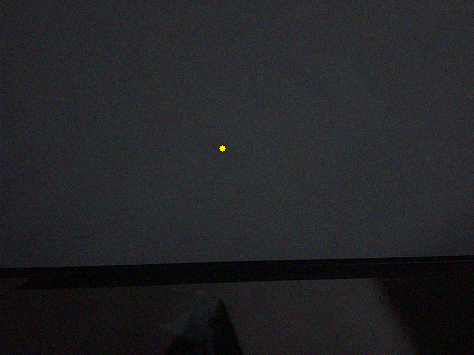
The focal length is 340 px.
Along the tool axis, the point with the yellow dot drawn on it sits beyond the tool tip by 30 centimeters.
